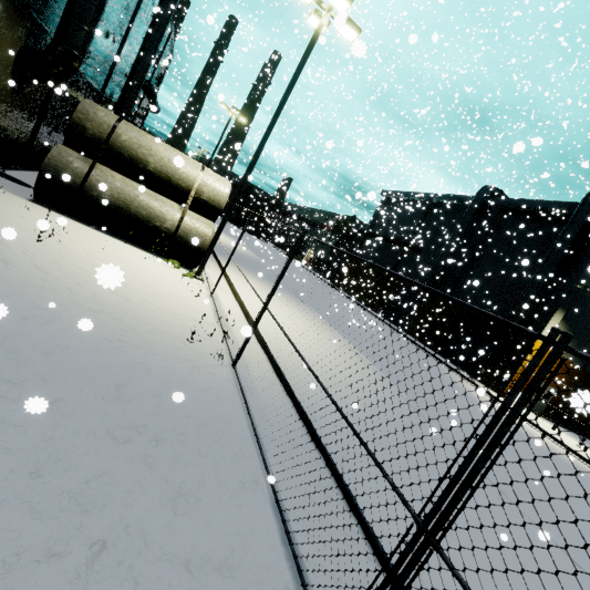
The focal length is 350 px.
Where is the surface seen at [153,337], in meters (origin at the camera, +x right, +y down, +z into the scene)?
(-2.65, 0.80, 6.61)

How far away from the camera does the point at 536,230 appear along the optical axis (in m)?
30.1

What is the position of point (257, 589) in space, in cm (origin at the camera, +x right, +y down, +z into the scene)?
(-33, 256, 301)

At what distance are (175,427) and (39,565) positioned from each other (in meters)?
2.09

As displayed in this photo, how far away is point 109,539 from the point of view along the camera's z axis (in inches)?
110

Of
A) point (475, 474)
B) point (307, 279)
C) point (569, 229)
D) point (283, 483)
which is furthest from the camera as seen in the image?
point (307, 279)

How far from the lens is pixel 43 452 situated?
127 inches

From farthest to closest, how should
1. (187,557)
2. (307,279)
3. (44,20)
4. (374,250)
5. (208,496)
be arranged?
(374,250) → (307,279) → (44,20) → (208,496) → (187,557)

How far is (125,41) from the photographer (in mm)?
21569

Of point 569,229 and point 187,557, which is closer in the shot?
point 187,557

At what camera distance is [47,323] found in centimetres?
525

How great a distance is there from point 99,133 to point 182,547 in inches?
516

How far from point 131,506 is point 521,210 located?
123 feet

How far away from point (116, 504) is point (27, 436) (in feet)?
3.55

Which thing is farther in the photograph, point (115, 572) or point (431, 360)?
point (431, 360)

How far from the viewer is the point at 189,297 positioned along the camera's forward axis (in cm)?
1027

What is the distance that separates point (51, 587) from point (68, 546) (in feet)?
0.97

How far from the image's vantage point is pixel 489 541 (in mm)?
5471

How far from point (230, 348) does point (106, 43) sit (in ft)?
66.4

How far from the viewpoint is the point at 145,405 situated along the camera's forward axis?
4613 millimetres

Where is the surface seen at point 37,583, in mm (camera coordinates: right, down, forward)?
(-1705, 1912, 2306)

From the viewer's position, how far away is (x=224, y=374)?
6.63m

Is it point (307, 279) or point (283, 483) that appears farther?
point (307, 279)
